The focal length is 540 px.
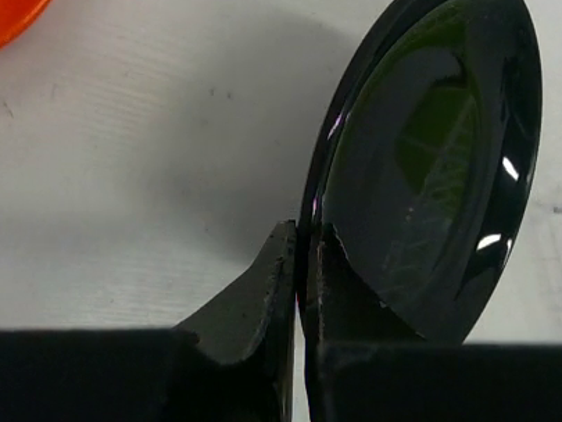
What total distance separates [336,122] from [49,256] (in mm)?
137

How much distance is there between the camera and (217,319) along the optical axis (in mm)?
87

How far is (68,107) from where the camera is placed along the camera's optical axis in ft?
0.701

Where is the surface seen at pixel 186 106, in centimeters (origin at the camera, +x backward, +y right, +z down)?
(-23.0, -3.9, -4.4)

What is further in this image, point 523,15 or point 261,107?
point 261,107

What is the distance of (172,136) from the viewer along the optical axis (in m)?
0.230

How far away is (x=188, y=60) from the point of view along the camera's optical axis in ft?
0.748

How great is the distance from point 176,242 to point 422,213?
0.341 feet

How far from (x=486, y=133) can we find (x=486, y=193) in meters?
0.025

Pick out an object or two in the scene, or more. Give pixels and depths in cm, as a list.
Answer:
- black plate (436,154): 19.7 cm

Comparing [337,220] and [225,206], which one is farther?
[225,206]

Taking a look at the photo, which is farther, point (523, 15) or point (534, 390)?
point (523, 15)

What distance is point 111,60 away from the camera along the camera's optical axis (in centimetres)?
21.7

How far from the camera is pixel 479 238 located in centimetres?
21.8

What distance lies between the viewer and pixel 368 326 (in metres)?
0.081

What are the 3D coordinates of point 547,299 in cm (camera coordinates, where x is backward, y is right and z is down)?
(-33.0, 16.8, 5.6)

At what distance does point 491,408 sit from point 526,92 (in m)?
0.202

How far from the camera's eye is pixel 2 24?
6.20 inches
